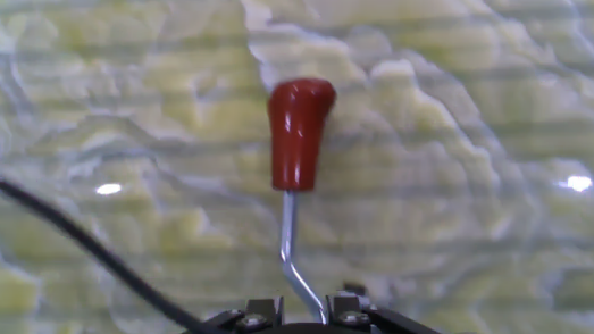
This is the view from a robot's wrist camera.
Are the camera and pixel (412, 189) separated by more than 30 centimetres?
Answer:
Yes.
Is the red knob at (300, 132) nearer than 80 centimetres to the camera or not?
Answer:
Yes.
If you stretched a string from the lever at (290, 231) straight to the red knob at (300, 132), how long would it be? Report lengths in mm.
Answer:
About 80 millimetres.
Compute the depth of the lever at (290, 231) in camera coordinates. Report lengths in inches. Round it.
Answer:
About 15 inches.
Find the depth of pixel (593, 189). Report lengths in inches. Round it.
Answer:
About 14 inches.
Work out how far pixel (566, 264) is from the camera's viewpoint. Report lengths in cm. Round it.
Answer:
About 35 centimetres.
